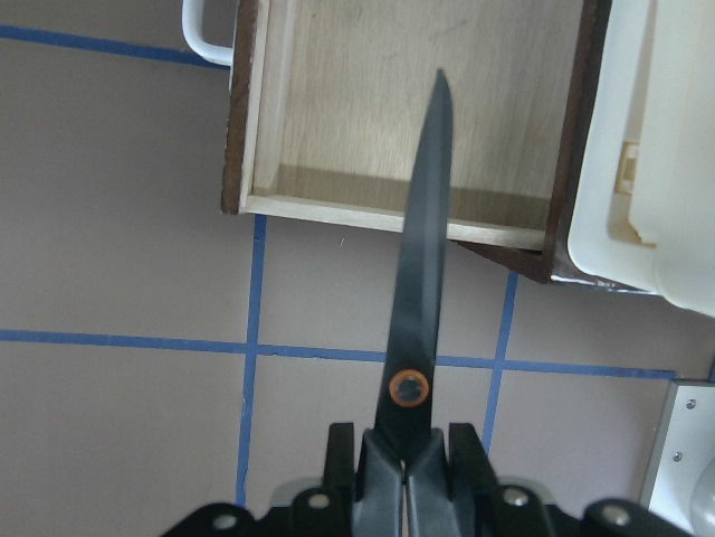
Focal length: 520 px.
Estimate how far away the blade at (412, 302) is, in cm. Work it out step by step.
True size ≈ 9.6 cm
Edge pixels: (400, 457), (429, 103)
Apparent size = √((429 − 400)² + (457 − 103)²) = 355 px
Distance = focal length × true size ÷ apparent size = 520 × 9.6 ÷ 355 = 14.1 cm
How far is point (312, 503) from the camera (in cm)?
11.1
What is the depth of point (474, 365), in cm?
50.3
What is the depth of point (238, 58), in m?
0.253
